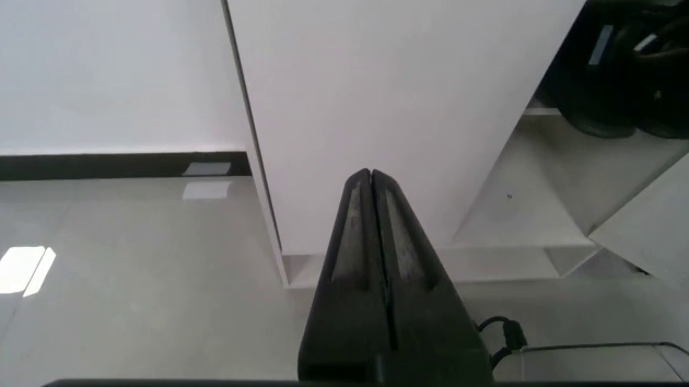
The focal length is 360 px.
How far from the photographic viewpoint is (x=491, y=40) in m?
0.236

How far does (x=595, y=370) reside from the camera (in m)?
0.461

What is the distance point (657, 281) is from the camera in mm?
548

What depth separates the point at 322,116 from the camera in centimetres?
28.0

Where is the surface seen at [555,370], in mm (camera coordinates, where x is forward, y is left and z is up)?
(458, -274, -230)

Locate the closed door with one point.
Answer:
(410, 94)

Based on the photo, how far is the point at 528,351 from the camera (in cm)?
46.7

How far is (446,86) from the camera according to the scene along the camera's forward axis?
0.858ft

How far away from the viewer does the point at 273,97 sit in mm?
266

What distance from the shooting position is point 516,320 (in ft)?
1.618

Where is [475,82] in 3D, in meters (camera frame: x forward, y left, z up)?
(0.259, -0.095, 0.080)
